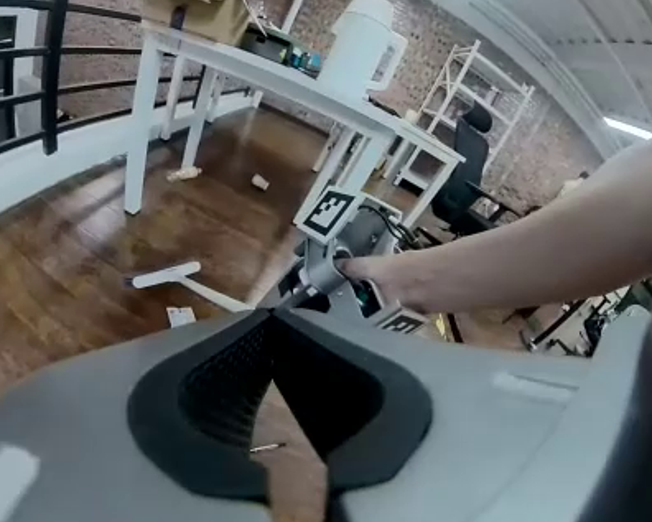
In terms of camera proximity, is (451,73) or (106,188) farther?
(451,73)

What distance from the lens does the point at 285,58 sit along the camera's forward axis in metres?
0.636

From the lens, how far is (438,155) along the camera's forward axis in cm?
132.1

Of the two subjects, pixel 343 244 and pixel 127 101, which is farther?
pixel 127 101

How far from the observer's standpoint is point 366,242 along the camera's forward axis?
0.987 ft

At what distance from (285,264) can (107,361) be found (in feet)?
3.671

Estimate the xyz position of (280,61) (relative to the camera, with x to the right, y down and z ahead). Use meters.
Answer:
(-0.121, -0.643, 0.632)

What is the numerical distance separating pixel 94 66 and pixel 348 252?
5.195 m

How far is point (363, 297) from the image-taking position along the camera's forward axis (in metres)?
0.243

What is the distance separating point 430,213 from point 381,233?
2.735 meters

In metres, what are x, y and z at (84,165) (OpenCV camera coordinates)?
(-1.161, -0.398, 0.787)

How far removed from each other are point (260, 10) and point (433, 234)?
350.2cm

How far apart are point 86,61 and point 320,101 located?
5020 millimetres

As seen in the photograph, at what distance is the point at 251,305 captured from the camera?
924 mm

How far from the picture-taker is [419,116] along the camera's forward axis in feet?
10.145

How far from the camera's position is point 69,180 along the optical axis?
715 mm

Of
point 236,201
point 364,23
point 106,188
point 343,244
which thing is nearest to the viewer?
point 343,244

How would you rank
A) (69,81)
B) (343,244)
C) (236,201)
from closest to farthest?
1. (343,244)
2. (236,201)
3. (69,81)

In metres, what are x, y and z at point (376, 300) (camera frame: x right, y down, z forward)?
(0.046, 0.036, 0.238)

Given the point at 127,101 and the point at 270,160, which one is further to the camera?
the point at 127,101

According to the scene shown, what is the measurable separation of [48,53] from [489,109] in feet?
12.820

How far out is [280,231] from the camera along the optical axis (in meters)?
1.313

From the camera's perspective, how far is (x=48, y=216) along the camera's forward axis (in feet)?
1.903
